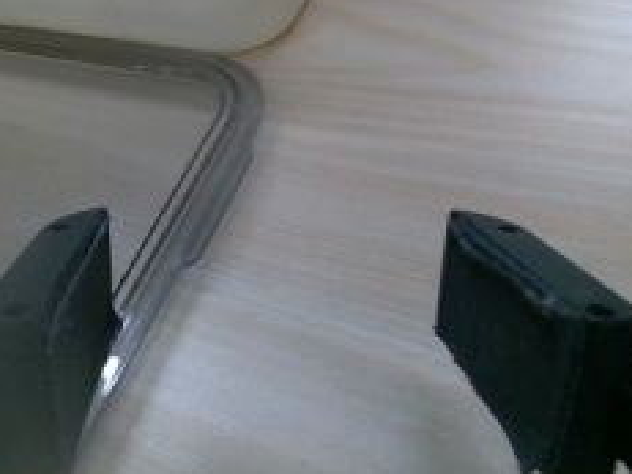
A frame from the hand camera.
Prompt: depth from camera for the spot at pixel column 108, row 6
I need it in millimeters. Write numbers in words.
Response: One hundred ninety-five millimetres.

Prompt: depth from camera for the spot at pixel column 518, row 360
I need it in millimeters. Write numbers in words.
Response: Eighty millimetres.

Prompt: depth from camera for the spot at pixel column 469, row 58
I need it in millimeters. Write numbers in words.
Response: One hundred ninety-four millimetres.

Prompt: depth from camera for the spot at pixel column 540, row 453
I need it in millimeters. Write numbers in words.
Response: Seventy-eight millimetres.

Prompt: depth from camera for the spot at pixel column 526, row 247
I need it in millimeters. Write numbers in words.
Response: Eighty-six millimetres.

